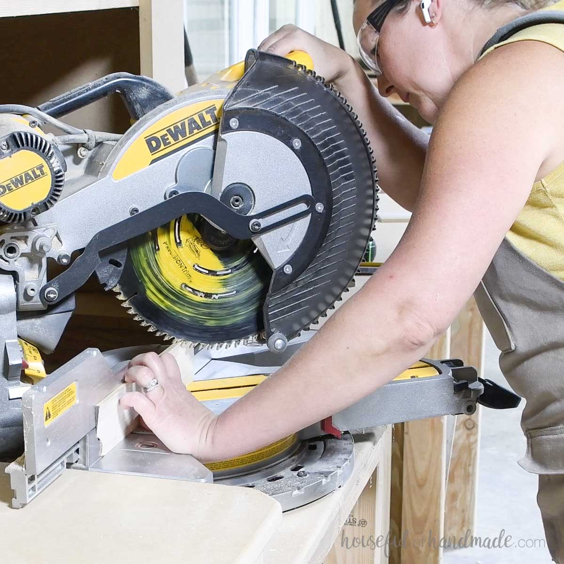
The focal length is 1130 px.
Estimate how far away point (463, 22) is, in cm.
124.3
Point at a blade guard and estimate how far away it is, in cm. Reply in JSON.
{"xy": [329, 185], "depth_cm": 117.8}
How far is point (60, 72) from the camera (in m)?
1.577
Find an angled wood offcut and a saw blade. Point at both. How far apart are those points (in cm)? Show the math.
Angled wood offcut: at (129, 418), depth ≈ 115.3 cm
Saw blade: at (236, 270), depth ≈ 120.2 cm
Gap across the image ≈ 18.6 cm
Depth gap = 120.2 - 115.3 = 4.9 cm
Straight-line distance = √(gap across the image² + depth gap²) = √(18.6² + 4.9²) = 19.2 cm
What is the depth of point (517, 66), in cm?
109.9
